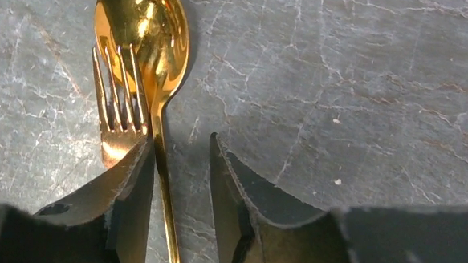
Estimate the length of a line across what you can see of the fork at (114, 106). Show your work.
Real size ≈ 2.3 cm
Edge pixels: (98, 108), (146, 103)
Size in pixels = √((146 - 98)² + (108 - 103)²) = 48 px
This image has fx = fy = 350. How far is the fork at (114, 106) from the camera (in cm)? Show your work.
Distance = focal length · real size / size in pixels = 350 · 2.3 / 48 = 16.8 cm
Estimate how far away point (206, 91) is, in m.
0.155
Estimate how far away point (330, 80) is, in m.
0.148
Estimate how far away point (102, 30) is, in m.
0.153
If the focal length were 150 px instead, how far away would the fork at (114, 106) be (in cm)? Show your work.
Distance = focal length · real size / size in pixels = 150 · 2.3 / 48 = 7.2 cm
